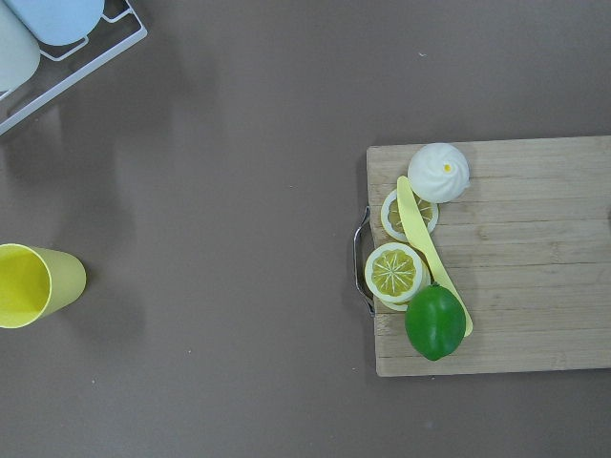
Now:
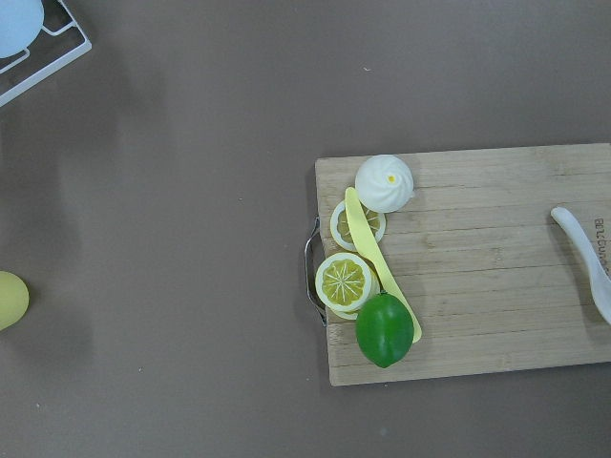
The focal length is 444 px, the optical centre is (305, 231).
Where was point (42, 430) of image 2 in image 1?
[97, 406]
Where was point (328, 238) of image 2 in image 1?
[379, 227]
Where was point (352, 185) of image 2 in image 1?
[405, 174]
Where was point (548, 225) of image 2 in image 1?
[609, 219]
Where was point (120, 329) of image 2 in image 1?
[172, 312]
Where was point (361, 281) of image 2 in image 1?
[412, 272]
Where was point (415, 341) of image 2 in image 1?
[466, 335]
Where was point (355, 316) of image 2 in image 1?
[405, 307]
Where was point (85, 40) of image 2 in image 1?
[141, 27]
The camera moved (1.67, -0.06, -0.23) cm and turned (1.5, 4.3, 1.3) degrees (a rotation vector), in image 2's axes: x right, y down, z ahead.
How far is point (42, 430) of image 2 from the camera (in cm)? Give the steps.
In image 1: (97, 406)
Lens distortion: small
Corrected for the turn = (97, 406) rotated by (-1.5, -4.3, -1.3) degrees = (57, 432)
Parallax in x = 57 − 42 = 15 px
Pixels from centre = 57 − 305 = -248 px
Depth = (focal length × move right − pixels from centre × move ahead) ÷ parallax = (444 × 1.67 − (-248) × (-0.23)) ÷ 15 = (741.48 − 57.04) ÷ 15 = 684.44 ÷ 15 = 45.6 cm
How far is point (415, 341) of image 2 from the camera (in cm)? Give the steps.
In image 1: (466, 335)
Lens distortion: small
Corrected for the turn = (466, 335) rotated by (-1.5, -4.3, -1.3) degrees = (432, 341)
Parallax in x = 432 − 415 = 17 px
Pixels from centre = 432 − 305 = 127 px
Depth = (focal length × move right − pixels from centre × move ahead) ÷ parallax = (444 × 1.67 − 127 × (-0.23)) ÷ 17 = (741.48 − (-29.21)) ÷ 17 = 770.69 ÷ 17 = 45.3 cm
